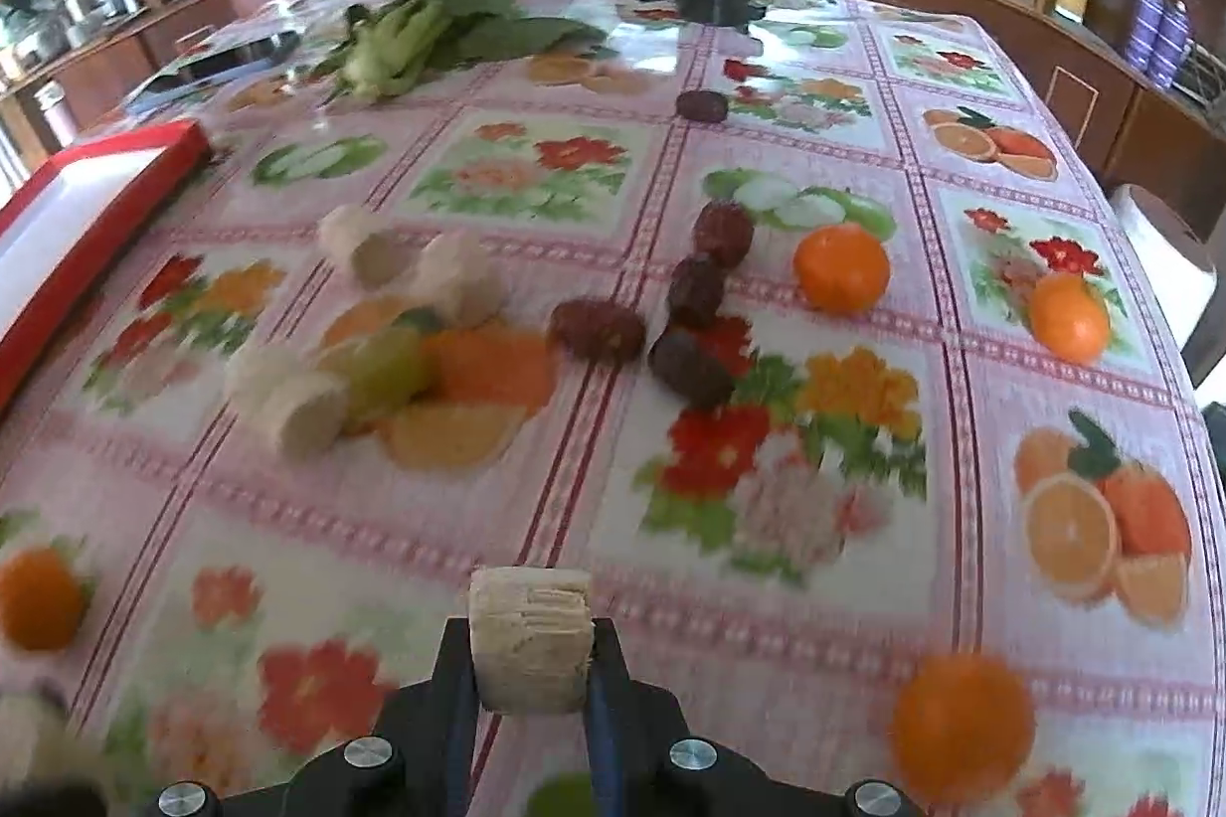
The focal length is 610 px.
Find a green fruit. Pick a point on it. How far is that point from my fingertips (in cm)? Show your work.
Where the fingertips would meet: at (527, 649), depth ≈ 12.9 cm
Green fruit: at (386, 366), depth ≈ 17.9 cm
Ahead = object depth − fingertip depth = 17.9 − 12.9 = 5.0 cm
Right of the fingertips ≈ -4.2 cm
Down from the fingertips ≈ -7.1 cm
Straight-line distance = √(ahead² + right² + down²) = √(5.0² + (-4.2)² + (-7.1)²) = 9.6 cm
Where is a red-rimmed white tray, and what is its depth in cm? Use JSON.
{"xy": [21, 281], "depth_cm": 28.5}
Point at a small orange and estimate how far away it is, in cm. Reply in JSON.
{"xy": [965, 717], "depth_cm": 9.6}
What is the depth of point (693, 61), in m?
0.30
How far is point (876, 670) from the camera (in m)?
0.13
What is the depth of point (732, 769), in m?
0.07
